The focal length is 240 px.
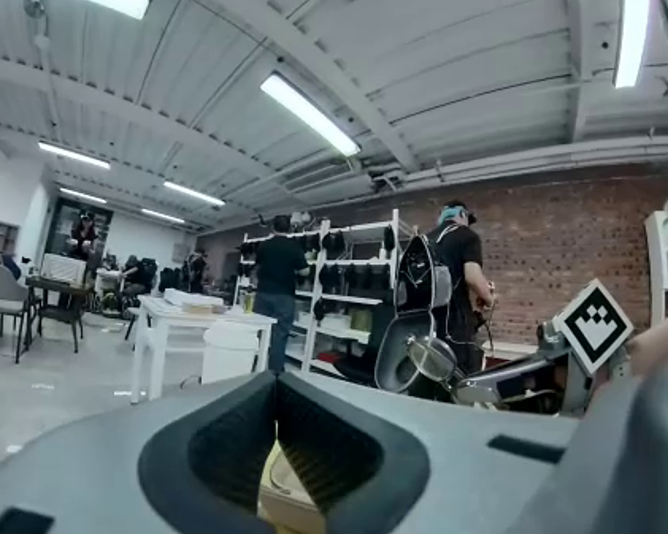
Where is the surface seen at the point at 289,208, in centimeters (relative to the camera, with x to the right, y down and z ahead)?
(-81.9, -112.5, 443.1)

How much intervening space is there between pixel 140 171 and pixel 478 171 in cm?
517.3

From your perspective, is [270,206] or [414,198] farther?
[270,206]

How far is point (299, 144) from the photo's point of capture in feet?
9.46

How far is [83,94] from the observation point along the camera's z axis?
4.281 feet

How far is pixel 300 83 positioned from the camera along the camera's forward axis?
187.0cm

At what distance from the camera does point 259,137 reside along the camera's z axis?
270.4cm

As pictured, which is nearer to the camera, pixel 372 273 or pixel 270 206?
pixel 372 273

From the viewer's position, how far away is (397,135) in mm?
2548

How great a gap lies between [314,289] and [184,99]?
2710 millimetres

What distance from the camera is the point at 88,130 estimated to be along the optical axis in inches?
78.84

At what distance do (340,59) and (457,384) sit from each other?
2287 mm

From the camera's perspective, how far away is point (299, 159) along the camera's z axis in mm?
3224

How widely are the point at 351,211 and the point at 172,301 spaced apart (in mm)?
2966

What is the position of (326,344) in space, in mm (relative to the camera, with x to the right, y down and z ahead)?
(-84, 1053, 3218)

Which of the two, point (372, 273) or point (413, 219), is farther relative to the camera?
point (413, 219)

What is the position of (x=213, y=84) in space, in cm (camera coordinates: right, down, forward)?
(-109.0, -182.6, 178.9)

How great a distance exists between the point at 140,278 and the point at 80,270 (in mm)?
2555

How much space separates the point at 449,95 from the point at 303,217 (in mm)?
2328

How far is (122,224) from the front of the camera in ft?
11.62

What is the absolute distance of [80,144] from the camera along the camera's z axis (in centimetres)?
225.4
